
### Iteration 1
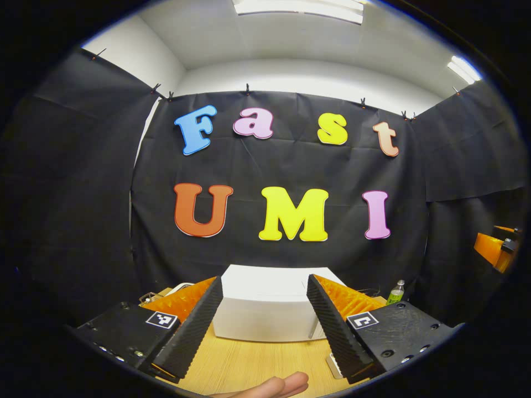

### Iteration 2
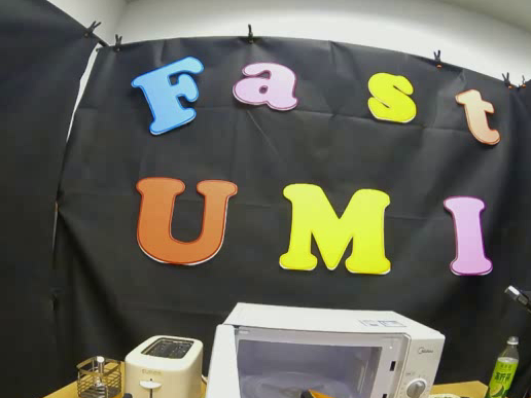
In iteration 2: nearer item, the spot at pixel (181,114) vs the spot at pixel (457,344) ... The spot at pixel (457,344).
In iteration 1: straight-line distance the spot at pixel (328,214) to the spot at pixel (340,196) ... 12.7 cm.
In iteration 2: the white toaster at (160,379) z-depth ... 42.1 cm.
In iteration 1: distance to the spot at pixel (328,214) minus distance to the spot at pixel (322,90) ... -14.7 cm.
